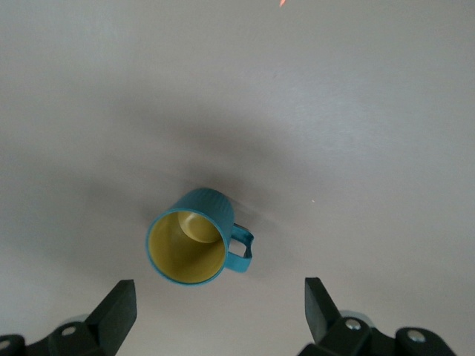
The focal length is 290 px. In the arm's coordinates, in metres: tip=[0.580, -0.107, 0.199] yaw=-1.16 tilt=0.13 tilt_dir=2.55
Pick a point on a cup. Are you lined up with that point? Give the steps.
Cup: pixel (194, 237)
Spot straight below the gripper: (246, 197)
Offset right in the image ≈ -0.066 m
Offset up in the image ≈ -0.052 m
Image right, in the arm's axes = (cos(yaw), sin(yaw)) = (cos(-1.16), sin(-1.16)) = (0.399, -0.917)
Image up, in the arm's axes = (-sin(yaw), cos(yaw)) = (0.917, 0.399)
Move = offset right * image right + offset up * image up = -0.066 * (0.399, -0.917) + (-0.052) * (0.917, 0.399) = (-0.074, 0.040) m
New position = tip + move = (0.580, -0.107) + (-0.074, 0.040) = (0.506, -0.067) m
Length of the move = sqrt((-0.074)^2 + 0.040^2) = 0.084 m
Lined up (within 0.02 m)? 0.084 >= 0.02, so no
